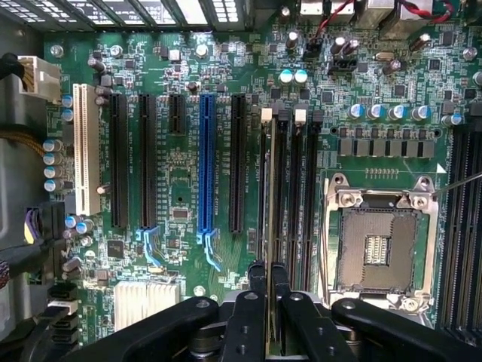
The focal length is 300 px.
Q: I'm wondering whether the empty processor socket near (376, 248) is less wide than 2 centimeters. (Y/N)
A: N
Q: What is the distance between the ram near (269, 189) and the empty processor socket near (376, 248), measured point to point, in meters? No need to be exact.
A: 0.08
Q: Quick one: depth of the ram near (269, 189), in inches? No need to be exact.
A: 8
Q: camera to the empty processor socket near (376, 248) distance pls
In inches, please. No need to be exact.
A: 8
